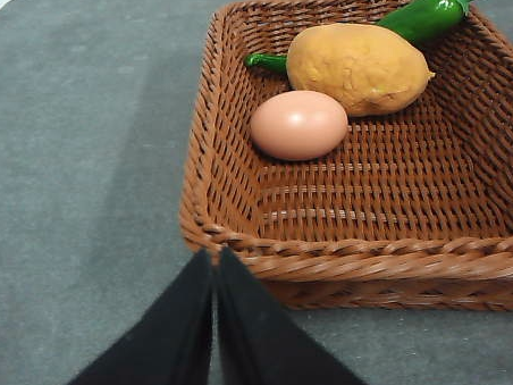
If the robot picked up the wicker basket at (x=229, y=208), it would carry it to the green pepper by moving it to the right in the frame.
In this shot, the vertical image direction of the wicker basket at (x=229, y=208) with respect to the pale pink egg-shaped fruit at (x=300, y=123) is down.
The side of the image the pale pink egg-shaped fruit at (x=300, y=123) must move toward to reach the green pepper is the right.
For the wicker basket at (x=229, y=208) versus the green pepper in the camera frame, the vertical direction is down.
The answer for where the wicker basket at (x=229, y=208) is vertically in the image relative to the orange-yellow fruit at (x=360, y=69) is down.
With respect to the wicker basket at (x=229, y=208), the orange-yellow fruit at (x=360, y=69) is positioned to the right in the frame.
